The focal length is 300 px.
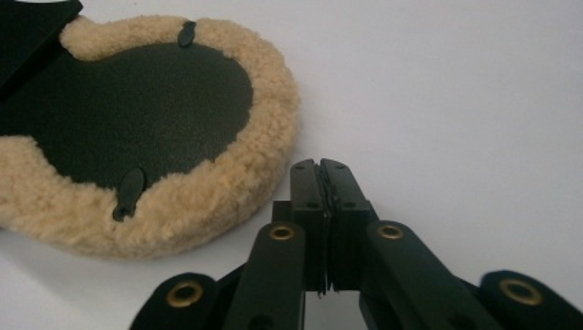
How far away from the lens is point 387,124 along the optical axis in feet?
0.521

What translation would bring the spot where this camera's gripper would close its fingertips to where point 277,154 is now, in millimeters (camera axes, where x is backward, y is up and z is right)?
(-6, 13, -14)

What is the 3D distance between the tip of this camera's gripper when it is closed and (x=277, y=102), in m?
0.041

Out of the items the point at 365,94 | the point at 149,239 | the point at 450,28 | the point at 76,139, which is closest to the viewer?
the point at 149,239

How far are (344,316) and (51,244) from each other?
0.338 feet

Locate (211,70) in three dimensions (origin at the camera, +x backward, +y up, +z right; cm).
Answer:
(-14.4, 4.6, -3.8)

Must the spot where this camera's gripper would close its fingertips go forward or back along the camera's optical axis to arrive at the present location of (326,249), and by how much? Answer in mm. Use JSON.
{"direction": "back", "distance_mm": 37}

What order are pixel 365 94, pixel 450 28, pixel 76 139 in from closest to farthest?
pixel 76 139
pixel 365 94
pixel 450 28

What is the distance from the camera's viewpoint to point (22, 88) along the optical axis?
0.441 ft

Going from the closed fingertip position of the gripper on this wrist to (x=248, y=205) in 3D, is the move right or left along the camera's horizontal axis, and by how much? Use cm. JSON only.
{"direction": "left", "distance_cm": 2.5}

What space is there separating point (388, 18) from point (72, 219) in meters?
0.223

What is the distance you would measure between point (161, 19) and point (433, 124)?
0.521 ft

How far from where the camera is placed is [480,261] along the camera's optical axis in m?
0.120

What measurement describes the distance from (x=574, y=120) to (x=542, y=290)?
0.165m

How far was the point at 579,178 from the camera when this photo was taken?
0.473 ft

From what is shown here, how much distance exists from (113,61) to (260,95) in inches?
3.12

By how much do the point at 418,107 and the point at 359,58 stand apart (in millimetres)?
51

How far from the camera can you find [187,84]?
138 millimetres

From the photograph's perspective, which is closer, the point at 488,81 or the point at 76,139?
the point at 76,139

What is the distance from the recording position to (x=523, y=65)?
19.1cm

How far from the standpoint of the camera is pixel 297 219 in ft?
0.243

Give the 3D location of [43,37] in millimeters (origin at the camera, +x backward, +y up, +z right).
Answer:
(-149, 64, -124)

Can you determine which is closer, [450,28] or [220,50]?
[220,50]

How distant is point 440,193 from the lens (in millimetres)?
137

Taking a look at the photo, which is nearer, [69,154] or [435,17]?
[69,154]

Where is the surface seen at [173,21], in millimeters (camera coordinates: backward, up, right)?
(-162, 79, -64)

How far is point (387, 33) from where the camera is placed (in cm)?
20.5
